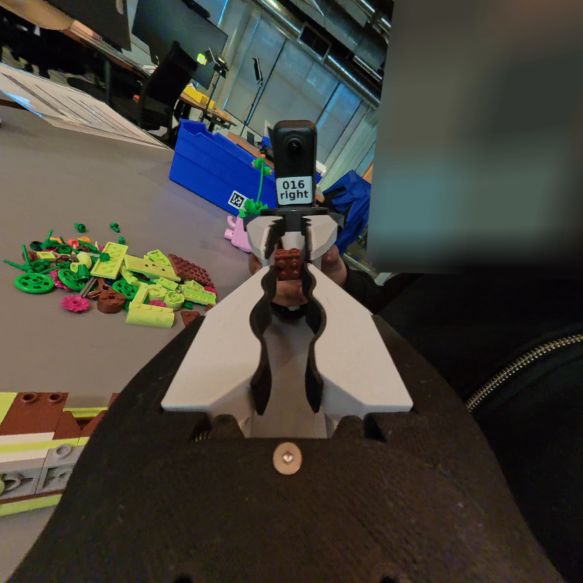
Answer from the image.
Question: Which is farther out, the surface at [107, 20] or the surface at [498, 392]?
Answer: The surface at [107, 20].

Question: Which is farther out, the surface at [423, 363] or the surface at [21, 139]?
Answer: The surface at [21, 139].

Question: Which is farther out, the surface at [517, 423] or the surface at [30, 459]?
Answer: The surface at [517, 423].

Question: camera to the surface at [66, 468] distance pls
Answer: 3.6 inches.

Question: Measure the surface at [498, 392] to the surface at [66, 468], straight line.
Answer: 8.9 inches.

